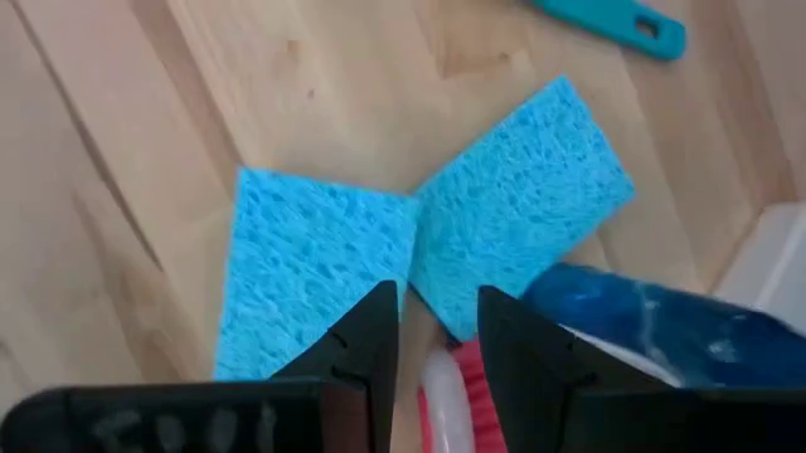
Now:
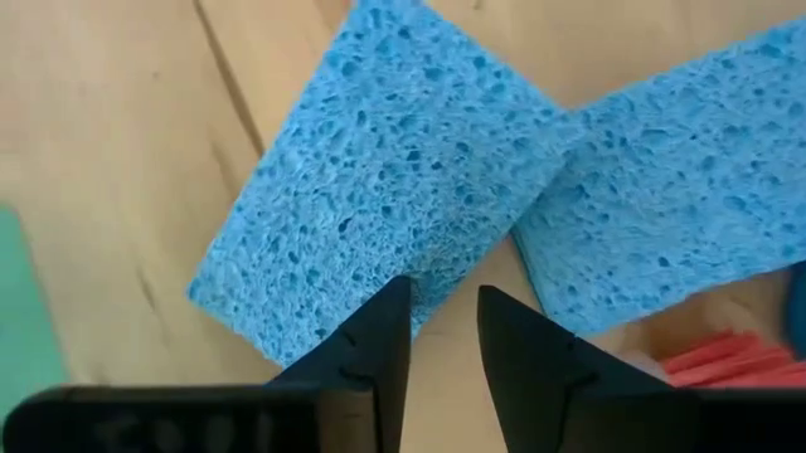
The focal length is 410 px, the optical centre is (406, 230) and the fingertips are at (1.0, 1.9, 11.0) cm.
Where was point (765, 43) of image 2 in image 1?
[519, 118]
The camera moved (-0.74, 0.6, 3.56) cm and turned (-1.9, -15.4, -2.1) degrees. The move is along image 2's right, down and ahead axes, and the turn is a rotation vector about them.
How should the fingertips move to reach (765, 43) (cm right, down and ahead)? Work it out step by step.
Same point in image 1: (519, 118)
Lens distortion: small
Without the rotation = (519, 118) rotated by (1.9, 15.4, 2.1) degrees = (658, 95)
Parallax in x = 658 - 765 = -107 px
Pixels from centre = 658 - 406 = 252 px
Depth = (focal length * move right - pixels from centre * move ahead) / parallax = (410 * (-0.74) - 252 * 3.56) / (-107) = (-303.4 - 897.12) / (-107) = -1200.52 / (-107) = 11.2 cm
Right of the camera = (x - centre x) * depth / focal length = (765 - 406) * 11.2 / 410 = 9.8 cm
Down from the camera = (y - centre y) * depth / focal length = (43 - 230) * 11.2 / 410 = -5.1 cm
From the fingertips = (right, down, depth) - fingertips = (9.8, -5.1, 11.2) - (1.0, 1.9, 11.0) = (8.8, -7.0, 0.2) cm
Is that point where the fingertips would close? no
